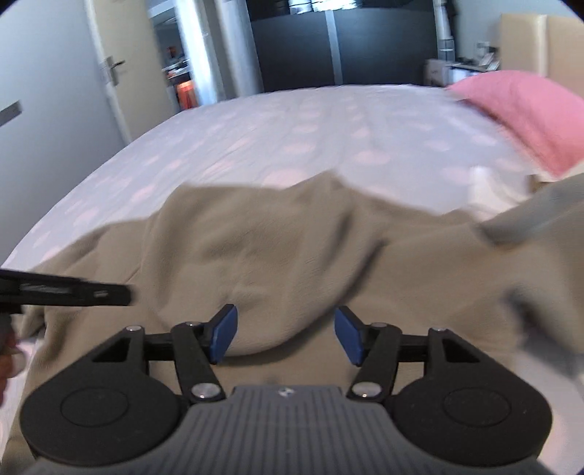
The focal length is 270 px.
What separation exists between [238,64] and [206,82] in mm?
1546

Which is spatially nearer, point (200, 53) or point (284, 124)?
point (284, 124)

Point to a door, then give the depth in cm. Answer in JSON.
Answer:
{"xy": [120, 73], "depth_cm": 157.1}

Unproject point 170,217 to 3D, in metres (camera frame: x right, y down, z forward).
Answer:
(-0.139, -0.035, 0.298)

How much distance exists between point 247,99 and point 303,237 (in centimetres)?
125.0

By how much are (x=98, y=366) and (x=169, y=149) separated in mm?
909

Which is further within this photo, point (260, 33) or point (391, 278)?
point (260, 33)

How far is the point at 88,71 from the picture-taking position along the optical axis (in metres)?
1.317

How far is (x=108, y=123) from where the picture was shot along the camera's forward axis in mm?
1657

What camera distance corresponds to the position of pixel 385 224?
0.271m

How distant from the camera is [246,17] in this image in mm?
1721

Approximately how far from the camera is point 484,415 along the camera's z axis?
0.040m

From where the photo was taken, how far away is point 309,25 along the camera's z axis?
1712 millimetres

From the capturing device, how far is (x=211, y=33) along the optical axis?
2.849 m

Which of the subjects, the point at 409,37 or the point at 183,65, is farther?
the point at 183,65

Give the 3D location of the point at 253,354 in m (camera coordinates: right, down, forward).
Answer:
(-0.032, 0.097, 0.233)

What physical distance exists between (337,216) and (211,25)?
4143 mm

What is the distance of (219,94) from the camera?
10.984 ft
